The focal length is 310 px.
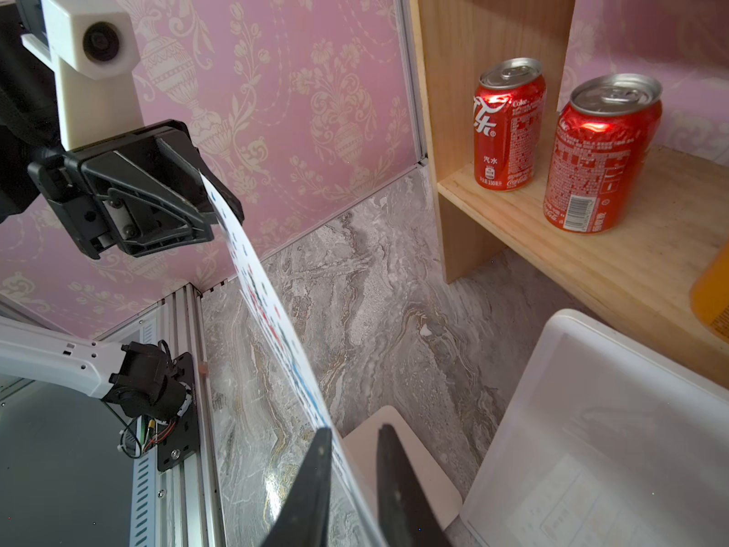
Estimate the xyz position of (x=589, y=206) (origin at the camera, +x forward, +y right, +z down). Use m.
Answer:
(0.275, 0.195, -0.054)

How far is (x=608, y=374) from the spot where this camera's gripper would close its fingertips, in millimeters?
164

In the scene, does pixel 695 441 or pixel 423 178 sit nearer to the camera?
pixel 695 441

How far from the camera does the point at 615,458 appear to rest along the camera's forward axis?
0.195 meters

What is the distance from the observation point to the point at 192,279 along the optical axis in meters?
0.781

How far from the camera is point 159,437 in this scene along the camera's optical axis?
516mm

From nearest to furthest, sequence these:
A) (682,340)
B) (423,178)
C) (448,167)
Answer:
1. (682,340)
2. (448,167)
3. (423,178)

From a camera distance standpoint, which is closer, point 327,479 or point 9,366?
point 327,479

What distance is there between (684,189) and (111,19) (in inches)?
18.46

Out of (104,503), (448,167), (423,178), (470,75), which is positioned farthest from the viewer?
(423,178)

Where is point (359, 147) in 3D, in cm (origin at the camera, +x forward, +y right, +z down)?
(79.2, -1.6, -30.6)

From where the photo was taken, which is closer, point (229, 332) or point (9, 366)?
point (9, 366)

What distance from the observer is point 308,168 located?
75.8 cm

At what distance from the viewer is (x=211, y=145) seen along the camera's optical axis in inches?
24.85

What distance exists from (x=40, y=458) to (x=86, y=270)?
1.156 ft

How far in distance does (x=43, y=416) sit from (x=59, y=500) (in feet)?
0.720

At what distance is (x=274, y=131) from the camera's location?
2.213 feet

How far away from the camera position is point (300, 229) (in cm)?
84.3

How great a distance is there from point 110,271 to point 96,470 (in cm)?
37.7

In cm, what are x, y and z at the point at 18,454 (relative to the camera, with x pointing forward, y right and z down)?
(59.2, -70.0, 34.0)

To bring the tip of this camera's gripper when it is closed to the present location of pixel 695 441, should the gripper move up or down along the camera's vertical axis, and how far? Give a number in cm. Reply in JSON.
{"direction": "down", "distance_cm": 2.8}

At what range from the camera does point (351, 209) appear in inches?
30.71

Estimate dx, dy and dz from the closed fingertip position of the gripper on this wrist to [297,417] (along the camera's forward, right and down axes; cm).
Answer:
(39.8, -10.5, 16.7)

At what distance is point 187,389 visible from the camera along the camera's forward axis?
561mm

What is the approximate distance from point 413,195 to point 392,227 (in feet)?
0.345

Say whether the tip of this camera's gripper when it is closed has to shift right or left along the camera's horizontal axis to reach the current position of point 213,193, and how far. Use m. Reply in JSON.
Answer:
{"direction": "left", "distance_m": 0.092}

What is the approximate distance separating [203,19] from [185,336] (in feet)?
1.893
